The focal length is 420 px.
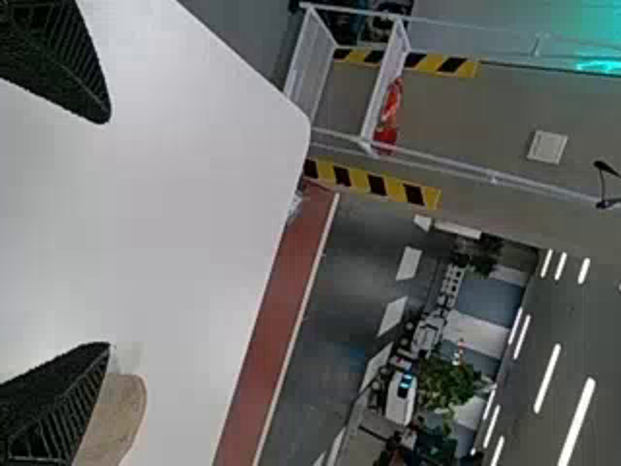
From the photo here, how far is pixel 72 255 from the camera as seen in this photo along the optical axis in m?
0.28

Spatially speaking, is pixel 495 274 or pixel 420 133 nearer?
pixel 420 133

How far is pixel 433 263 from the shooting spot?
10.47 meters

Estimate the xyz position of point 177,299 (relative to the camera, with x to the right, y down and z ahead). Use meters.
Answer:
(-0.133, 0.067, 0.409)

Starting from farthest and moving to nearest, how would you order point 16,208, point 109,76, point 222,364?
point 222,364
point 109,76
point 16,208

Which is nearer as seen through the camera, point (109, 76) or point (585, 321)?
point (109, 76)

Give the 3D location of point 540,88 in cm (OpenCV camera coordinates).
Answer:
(99.3, -62.8, 188.6)

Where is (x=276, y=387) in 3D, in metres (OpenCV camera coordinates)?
(-0.257, 1.148, 3.115)

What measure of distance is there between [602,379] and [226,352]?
6053 millimetres

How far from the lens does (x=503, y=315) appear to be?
42.756ft

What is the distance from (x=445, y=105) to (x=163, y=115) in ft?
6.32

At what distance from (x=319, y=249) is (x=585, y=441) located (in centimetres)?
431.1

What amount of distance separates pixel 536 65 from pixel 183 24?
2016 mm

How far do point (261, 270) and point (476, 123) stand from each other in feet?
5.68

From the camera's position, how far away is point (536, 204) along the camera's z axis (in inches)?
72.90

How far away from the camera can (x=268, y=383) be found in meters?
3.03

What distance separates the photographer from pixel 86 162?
0.901 ft

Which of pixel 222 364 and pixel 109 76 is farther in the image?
pixel 222 364

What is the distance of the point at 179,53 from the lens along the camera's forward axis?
32.3cm

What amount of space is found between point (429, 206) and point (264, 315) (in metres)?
1.31

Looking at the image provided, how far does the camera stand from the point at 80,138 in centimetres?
26.6

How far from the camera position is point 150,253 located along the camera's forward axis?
0.35 metres

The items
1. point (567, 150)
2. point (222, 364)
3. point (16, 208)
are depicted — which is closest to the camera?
point (16, 208)
